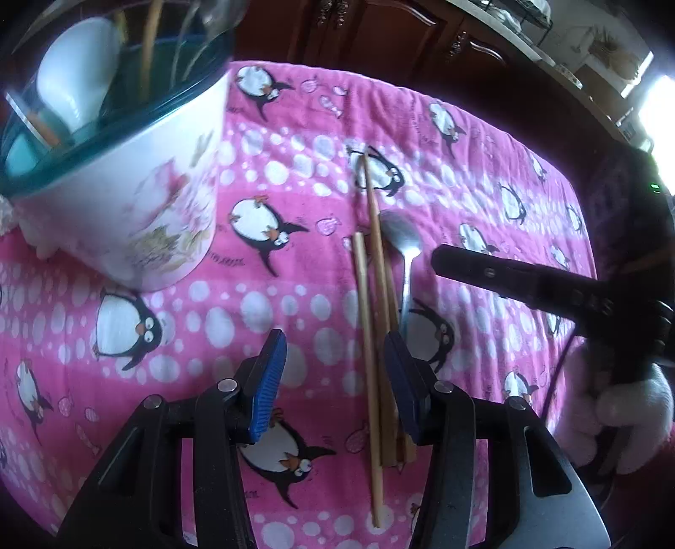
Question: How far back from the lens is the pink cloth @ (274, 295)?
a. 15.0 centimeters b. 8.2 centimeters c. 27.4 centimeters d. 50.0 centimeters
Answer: a.

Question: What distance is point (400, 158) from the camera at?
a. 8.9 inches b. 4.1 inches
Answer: a.

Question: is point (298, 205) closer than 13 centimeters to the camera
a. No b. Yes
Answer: a.

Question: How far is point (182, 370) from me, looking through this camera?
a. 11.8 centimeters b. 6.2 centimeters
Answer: a.

